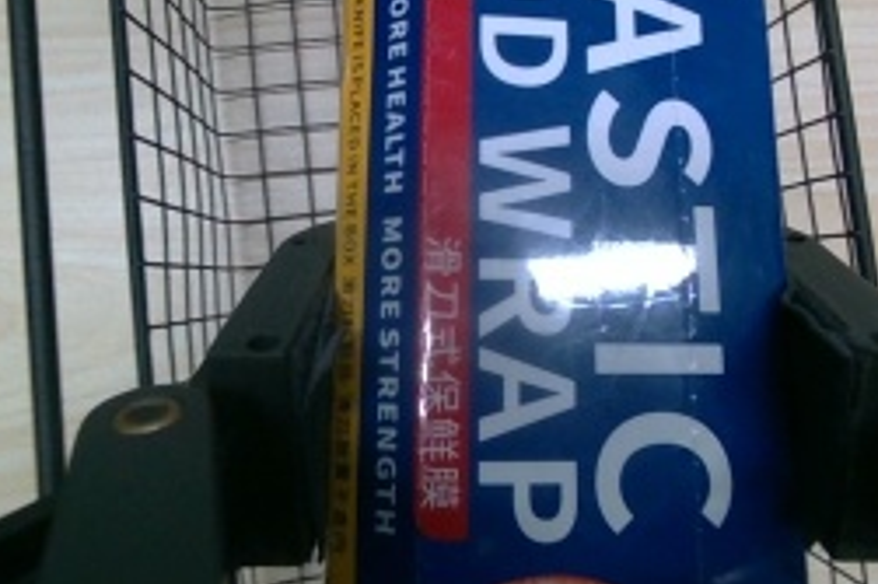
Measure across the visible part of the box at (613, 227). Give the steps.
True span ≈ 4.9 cm
Edges: (341, 227), (778, 227)
Span in pixels = 778 - 341 = 437 px
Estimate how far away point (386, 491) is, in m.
0.08
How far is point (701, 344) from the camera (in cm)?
8.1
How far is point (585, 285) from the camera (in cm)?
8.1
